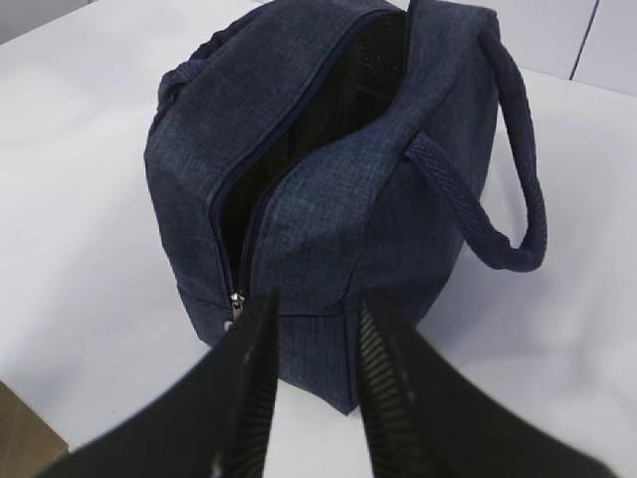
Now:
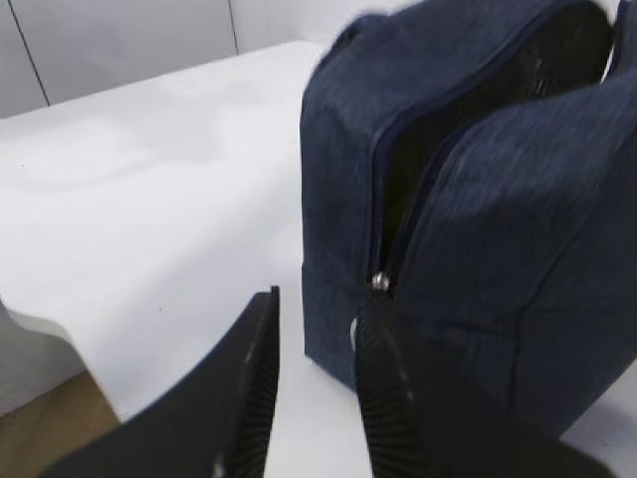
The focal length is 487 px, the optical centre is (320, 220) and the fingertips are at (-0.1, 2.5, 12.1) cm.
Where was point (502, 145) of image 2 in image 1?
[301, 199]
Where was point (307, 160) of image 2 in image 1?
[160, 213]
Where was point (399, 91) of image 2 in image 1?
[223, 150]
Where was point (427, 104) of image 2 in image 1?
[246, 160]
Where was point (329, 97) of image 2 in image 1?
[166, 163]
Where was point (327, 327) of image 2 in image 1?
[208, 326]
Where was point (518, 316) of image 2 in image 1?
[339, 303]
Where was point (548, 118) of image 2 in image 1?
[332, 172]
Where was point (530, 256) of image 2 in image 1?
[333, 273]
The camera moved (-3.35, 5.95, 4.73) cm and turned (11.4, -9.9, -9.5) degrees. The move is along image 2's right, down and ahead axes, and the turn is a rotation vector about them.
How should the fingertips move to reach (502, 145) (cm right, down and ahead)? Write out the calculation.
Same point in image 1: (301, 199)
Lens distortion: small
Corrected for the turn = (301, 199) rotated by (-11.4, 9.9, 9.5) degrees = (381, 301)
Shift in y = 301 - 145 = 156 px
Pixels from centre = 301 - 220 = 81 px
Depth = (focal length · move down - pixels from centre · move ahead) / shift = (487 · 5.95 - 81 · 4.73) / 156 = (2897.65 - 383.13) / 156 = 2514.52 / 156 = 16.1 cm
Right of the camera = (x - centre x) · depth / focal length = (502 - 320) · 16.1 / 487 = 6.0 cm
Down from the camera = (y - centre y) · depth / focal length = (145 - 220) · 16.1 / 487 = -2.5 cm
From the fingertips = (right, down, depth) - fingertips = (6.0, -2.5, 16.1) - (-0.1, 2.5, 12.1) = (6.1, -5.0, 4.0) cm
Would closing now pinch that exact spot? no
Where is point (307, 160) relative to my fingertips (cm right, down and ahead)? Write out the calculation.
Same point in image 1: (160, 213)
Lens distortion: small
Corrected for the turn = (160, 213) rotated by (-11.4, 9.9, 9.5) degrees = (243, 290)
Shift in y = 290 - 160 = 130 px
Pixels from centre = 290 - 220 = 70 px
Depth = (focal length · move down - pixels from centre · move ahead) / shift = (487 · 5.95 - 70 · 4.73) / 130 = (2897.65 - 331.1) / 130 = 2566.55 / 130 = 19.7 cm
Right of the camera = (x - centre x) · depth / focal length = (307 - 320) · 19.7 / 487 = -0.5 cm
Down from the camera = (y - centre y) · depth / focal length = (160 - 220) · 19.7 / 487 = -2.4 cm
From the fingertips = (right, down, depth) - fingertips = (-0.5, -2.4, 19.7) - (-0.1, 2.5, 12.1) = (-0.4, -4.9, 7.6) cm
Would closing now pinch that exact spot? no
